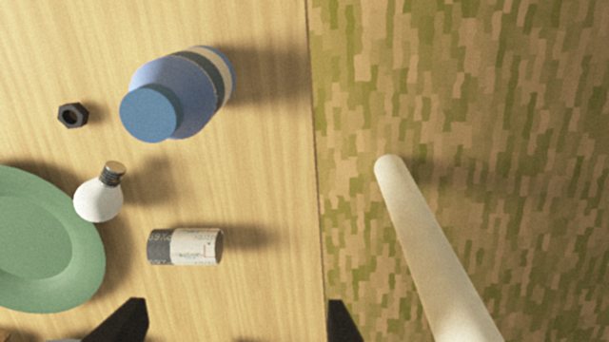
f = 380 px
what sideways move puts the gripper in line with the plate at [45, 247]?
left 228mm
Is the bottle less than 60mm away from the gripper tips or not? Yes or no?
no
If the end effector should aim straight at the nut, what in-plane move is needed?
left 172mm / up 11mm
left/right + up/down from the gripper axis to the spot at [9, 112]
left 224mm / up 14mm
